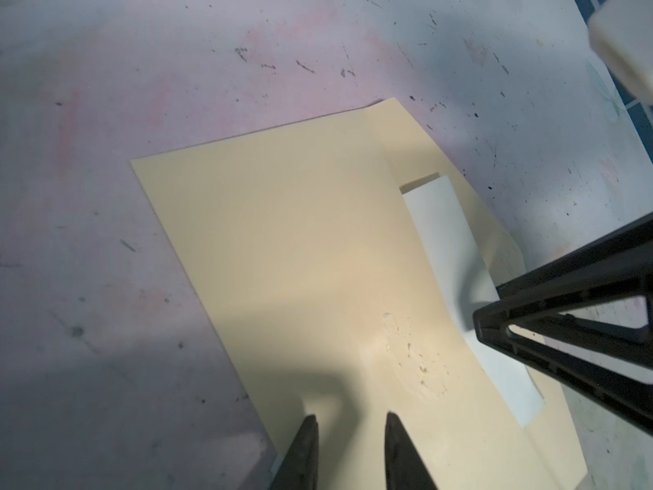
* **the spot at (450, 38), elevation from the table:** 0.0 cm.
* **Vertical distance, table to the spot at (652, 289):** 7.4 cm.
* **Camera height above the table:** 10.6 cm.
